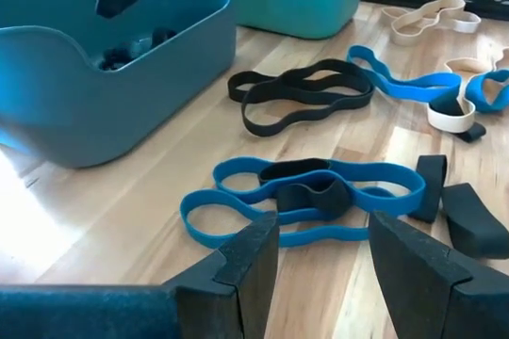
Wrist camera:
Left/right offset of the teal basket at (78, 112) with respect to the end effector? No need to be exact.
left: 16 cm

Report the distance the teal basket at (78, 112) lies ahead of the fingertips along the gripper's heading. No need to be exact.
11 cm

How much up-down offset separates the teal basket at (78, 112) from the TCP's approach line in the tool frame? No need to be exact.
up: 2 cm

